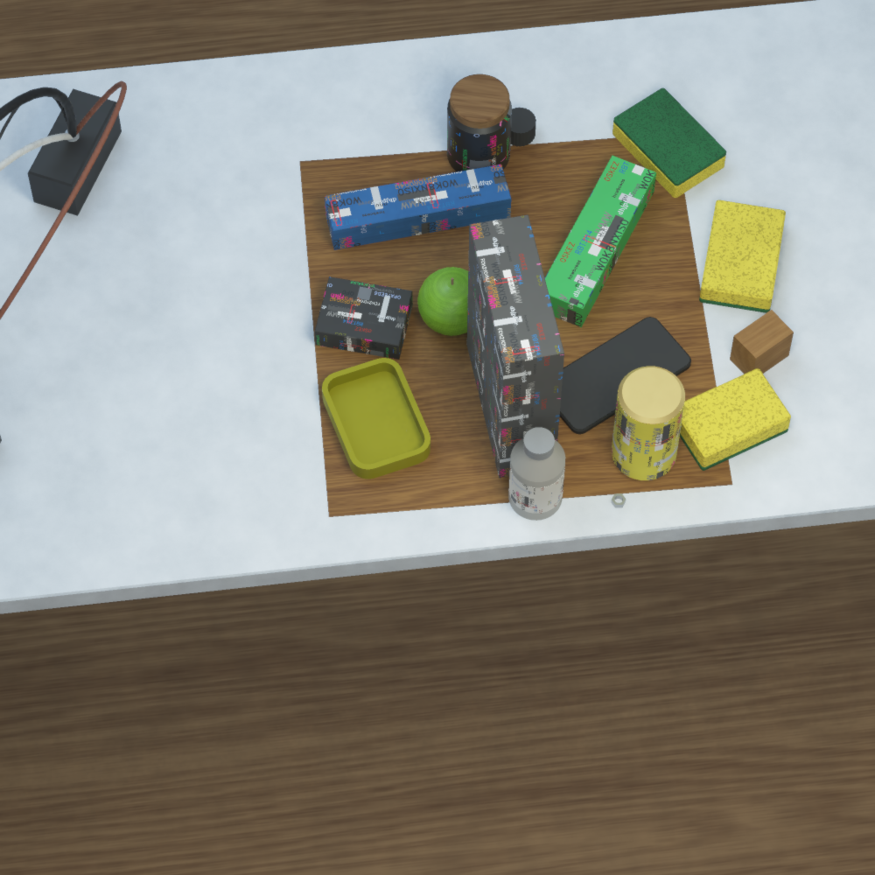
For pixel <826, 592> and the box @ <598, 239>, which is farther from the camera? Answer: pixel <826, 592>
what depth is the jar @ <479, 123> at
I need it in meters. Number only. Answer: 2.93
Verify: pixel <674, 553> has smaller depth from the camera than pixel <730, 234>. Answer: Nope
How far away does pixel <318, 550> sit from the point where this was shot in meters? Number only. Answer: 2.80
If I'm looking through this camera, how far away is the can @ <647, 423> in meters? Number only. Answer: 2.73
Please determine how far apart the jar @ <479, 123> and the box @ <598, 239> are. I need it in meters. Number only. Answer: 0.17
